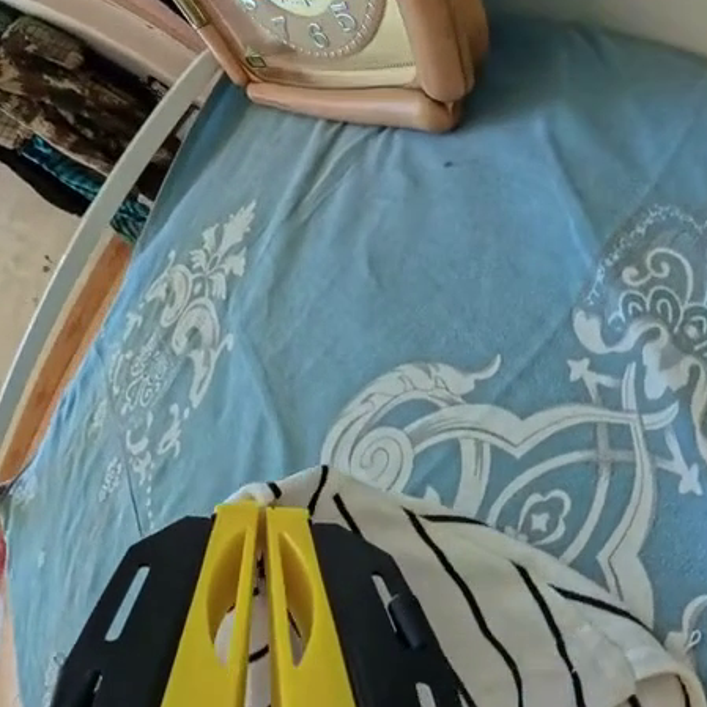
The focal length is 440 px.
Query: Tell me which of the spot at x=440, y=370 and the spot at x=3, y=279 sits nearer to the lens.
Result: the spot at x=440, y=370
Query: Straight-line distance, the spot at x=610, y=544 to the spot at x=326, y=287?
Result: 27.3 centimeters
Query: Please determine whether the spot at x=525, y=370 is closer to the camera than the spot at x=490, y=627.
Result: no
